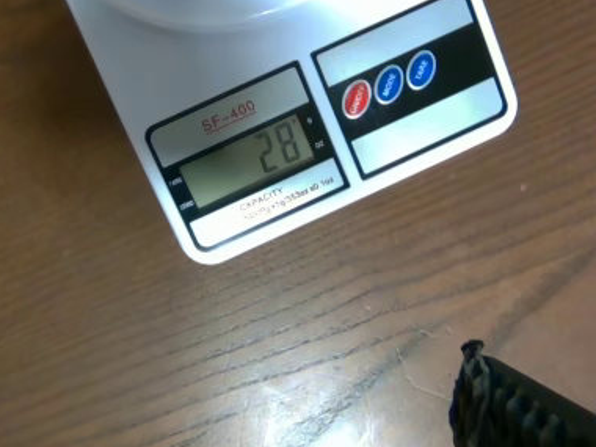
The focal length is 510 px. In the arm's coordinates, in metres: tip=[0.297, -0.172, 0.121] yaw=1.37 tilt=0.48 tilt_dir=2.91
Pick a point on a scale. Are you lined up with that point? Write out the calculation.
Scale: pixel (347, 94)
Spot straight below the gripper: (216, 287)
Error right in the image ≈ 0.052 m
Error up in the image ≈ 0.081 m
Image right, in the arm's axes = (cos(yaw), sin(yaw)) = (cos(1.37), sin(1.37)) = (0.199, 0.980)
Image up, in the arm's axes = (-sin(yaw), cos(yaw)) = (-0.980, 0.199)
Move = error right × image right + error up × image up = 0.052 × (0.199, 0.980) + 0.081 × (-0.980, 0.199) = (-0.069, 0.067) m
New position = tip + move = (0.297, -0.172) + (-0.069, 0.067) = (0.228, -0.105) m
Length of the move = √((-0.069)² + 0.067²) = 0.096 m
Lined up (within 0.02 m)? 0.096 ≥ 0.02, so no
